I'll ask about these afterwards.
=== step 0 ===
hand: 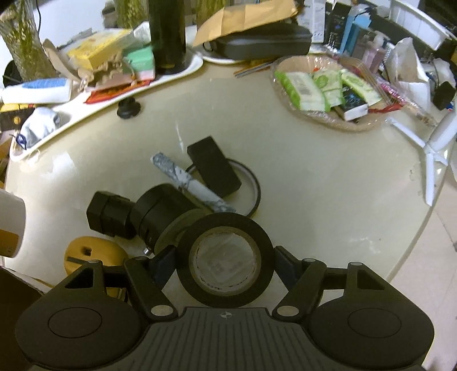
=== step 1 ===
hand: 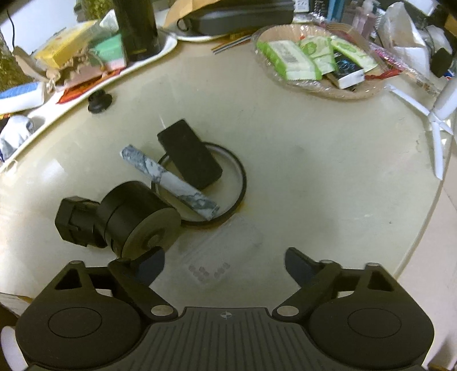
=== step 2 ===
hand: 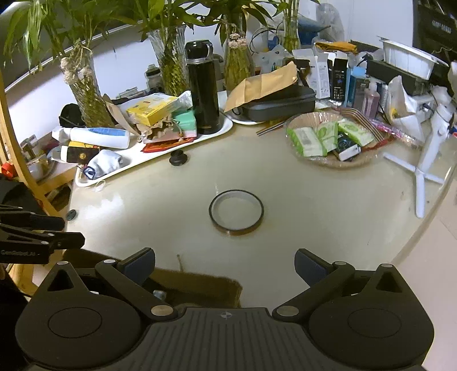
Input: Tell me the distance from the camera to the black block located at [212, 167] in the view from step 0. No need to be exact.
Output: 227 millimeters
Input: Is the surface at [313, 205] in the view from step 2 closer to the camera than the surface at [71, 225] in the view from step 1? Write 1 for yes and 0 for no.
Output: 0
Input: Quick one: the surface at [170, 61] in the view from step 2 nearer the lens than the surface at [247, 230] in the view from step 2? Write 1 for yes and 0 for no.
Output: 0
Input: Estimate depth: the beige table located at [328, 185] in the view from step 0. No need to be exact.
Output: 248 millimeters
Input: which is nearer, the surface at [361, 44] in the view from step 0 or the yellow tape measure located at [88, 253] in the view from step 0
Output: the yellow tape measure located at [88, 253] in the view from step 0
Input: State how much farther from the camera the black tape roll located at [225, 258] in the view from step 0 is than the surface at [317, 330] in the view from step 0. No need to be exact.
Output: 154 millimeters
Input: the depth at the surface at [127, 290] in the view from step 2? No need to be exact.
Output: 63 millimeters
